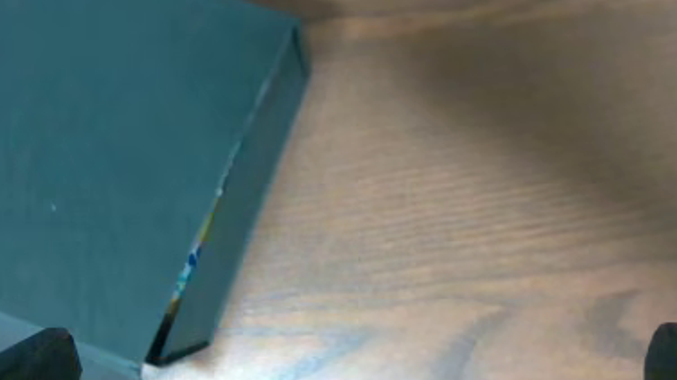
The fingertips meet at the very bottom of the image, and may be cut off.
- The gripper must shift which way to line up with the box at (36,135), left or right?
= left
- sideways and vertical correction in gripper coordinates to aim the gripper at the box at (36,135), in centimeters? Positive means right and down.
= -15.2, 3.4
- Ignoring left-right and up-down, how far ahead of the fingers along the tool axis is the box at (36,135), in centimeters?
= 18.4
